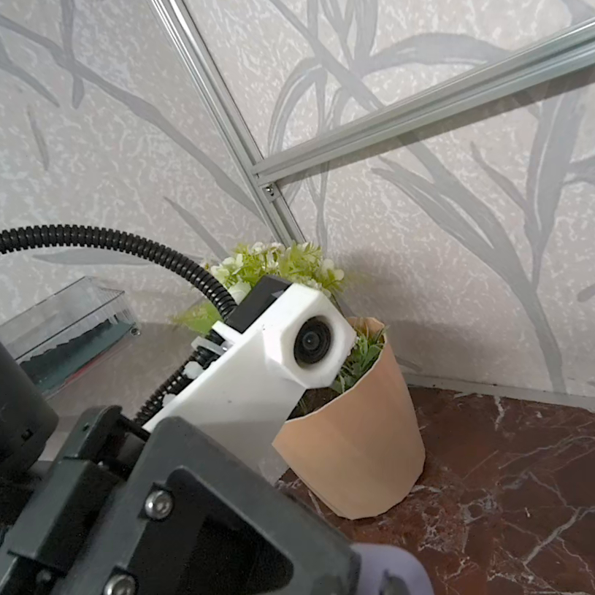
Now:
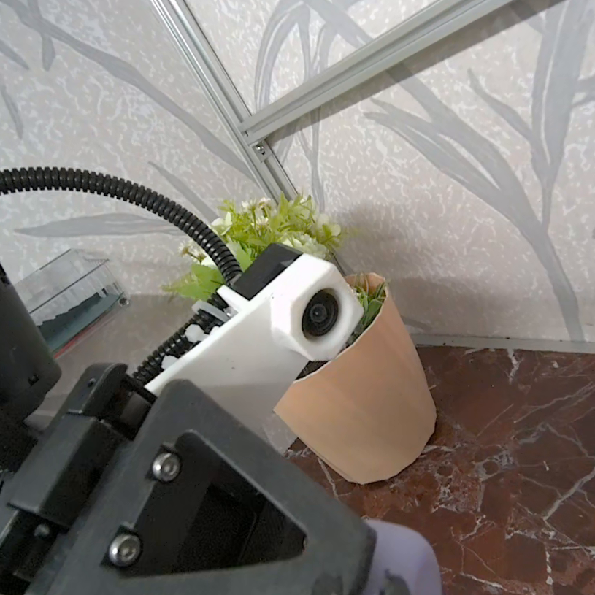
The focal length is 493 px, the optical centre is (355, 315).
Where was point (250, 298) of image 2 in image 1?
moved
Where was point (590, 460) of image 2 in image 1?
[568, 509]
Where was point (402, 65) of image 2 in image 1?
[411, 132]
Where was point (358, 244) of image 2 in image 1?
[357, 286]
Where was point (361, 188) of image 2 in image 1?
[363, 235]
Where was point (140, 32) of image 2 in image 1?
[164, 76]
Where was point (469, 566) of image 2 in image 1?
out of view
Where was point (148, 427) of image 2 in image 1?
moved
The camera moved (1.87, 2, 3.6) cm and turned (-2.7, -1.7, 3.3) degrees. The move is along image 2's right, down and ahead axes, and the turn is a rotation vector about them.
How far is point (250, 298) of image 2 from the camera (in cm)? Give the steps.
Same point in image 1: it moved, so can't triangulate
Estimated depth ≈ 19.8 cm
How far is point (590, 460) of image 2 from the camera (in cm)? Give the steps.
Same point in image 1: (568, 509)
Lens distortion: small, but non-square pixels can throw off triangulation
Estimated depth ≈ 47.9 cm
